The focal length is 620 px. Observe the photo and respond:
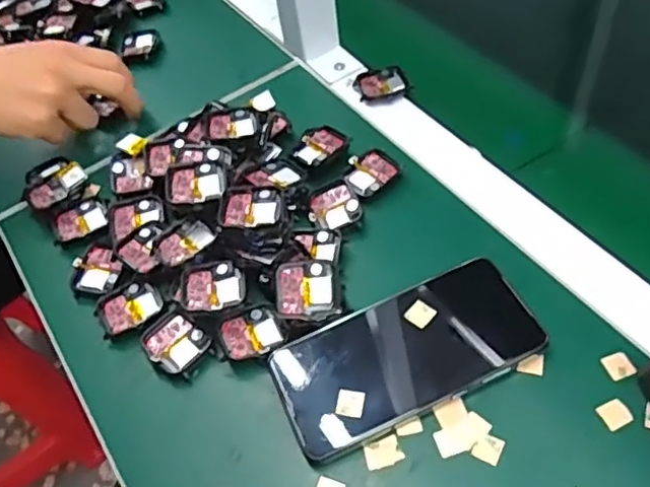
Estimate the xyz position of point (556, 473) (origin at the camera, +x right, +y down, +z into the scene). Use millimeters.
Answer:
(129, 128, 344)

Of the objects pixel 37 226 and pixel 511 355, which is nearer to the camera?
pixel 511 355

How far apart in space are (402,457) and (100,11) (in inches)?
21.19

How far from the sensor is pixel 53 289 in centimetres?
46.5

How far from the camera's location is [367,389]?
376 mm

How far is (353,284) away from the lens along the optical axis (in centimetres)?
43.7

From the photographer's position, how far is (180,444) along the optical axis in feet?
1.27

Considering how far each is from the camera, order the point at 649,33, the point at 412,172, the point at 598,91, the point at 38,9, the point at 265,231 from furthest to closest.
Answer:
the point at 598,91 > the point at 649,33 > the point at 38,9 > the point at 412,172 > the point at 265,231

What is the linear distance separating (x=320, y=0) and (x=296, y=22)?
0.03 metres

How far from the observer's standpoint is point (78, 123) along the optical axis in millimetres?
522

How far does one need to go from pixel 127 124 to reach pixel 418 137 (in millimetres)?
260

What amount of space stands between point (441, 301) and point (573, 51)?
24.41 inches

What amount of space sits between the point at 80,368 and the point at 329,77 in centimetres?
32.5

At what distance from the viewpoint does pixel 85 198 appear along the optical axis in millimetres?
503

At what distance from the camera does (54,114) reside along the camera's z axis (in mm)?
502

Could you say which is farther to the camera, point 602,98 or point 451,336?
point 602,98

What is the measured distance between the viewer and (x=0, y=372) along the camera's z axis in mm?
915

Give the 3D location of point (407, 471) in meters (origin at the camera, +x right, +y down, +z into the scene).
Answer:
(0.047, 0.131, 0.356)

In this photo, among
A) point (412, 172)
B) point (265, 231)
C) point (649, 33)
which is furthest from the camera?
point (649, 33)

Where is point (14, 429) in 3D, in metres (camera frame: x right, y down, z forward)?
(-0.582, 0.350, 1.187)

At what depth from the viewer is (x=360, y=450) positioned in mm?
363

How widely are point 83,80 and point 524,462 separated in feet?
1.39

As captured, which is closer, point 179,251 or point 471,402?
point 471,402
